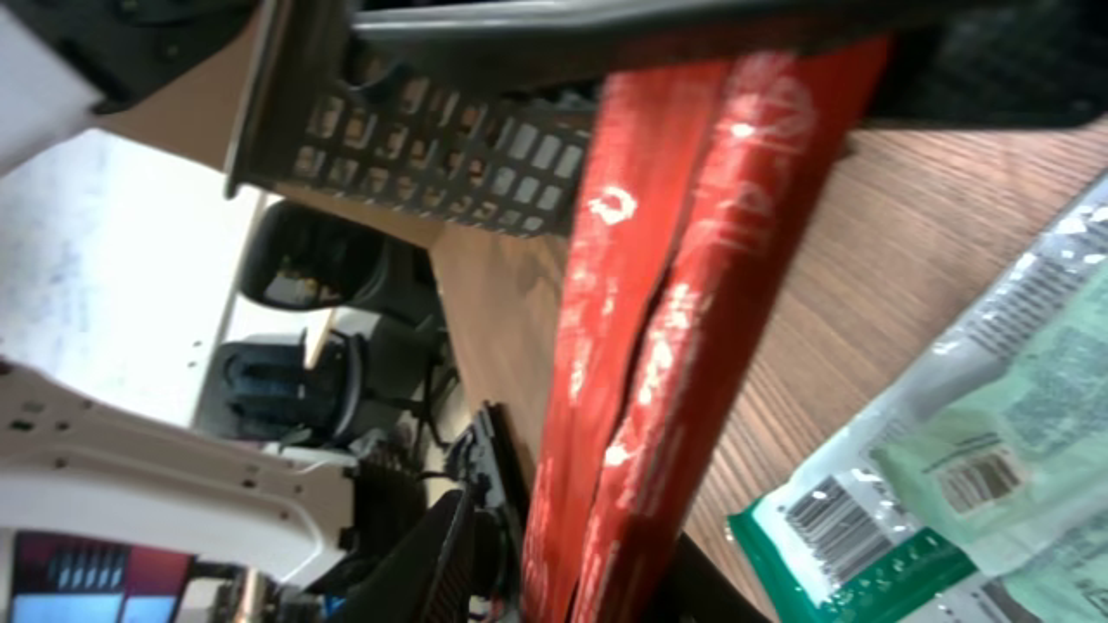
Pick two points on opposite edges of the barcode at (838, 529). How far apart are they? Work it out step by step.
Physical size ≈ 2.8 cm
Opposite edges: (813, 551), (862, 510)
Apparent size = sqrt((862 - 813)^2 + (551 - 510)^2) = 64 px
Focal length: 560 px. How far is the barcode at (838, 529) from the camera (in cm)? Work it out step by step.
Depth = focal length * physical size / apparent size = 560 * 2.8 / 64 = 24.5 cm
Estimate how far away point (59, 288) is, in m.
2.302
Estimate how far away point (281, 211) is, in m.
1.355
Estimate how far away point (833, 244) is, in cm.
29.0
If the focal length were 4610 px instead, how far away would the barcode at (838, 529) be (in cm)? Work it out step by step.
Depth = focal length * physical size / apparent size = 4610 * 2.8 / 64 = 201.7 cm
